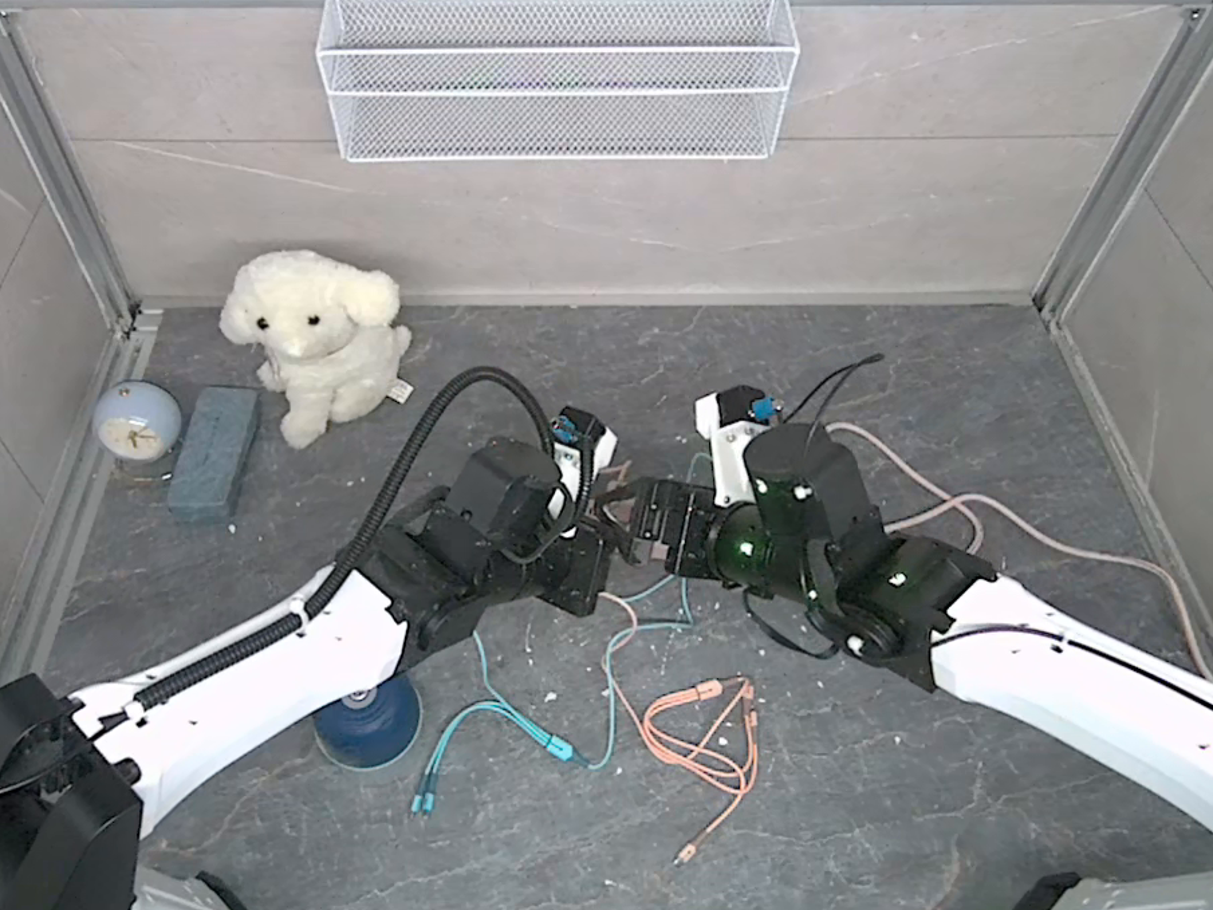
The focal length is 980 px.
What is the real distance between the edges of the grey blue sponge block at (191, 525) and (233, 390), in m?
0.16
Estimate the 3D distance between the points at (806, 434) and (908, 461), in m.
0.50
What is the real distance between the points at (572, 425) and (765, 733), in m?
0.38
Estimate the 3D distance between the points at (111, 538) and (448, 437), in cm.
36.9
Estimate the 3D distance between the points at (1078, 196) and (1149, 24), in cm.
21.7
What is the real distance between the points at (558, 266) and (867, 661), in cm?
72.9
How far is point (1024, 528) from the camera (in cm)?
101.9
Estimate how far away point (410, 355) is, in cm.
116.0
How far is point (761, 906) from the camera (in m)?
0.80
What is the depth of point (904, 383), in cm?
115.8
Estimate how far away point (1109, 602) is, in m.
0.97
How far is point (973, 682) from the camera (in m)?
0.55
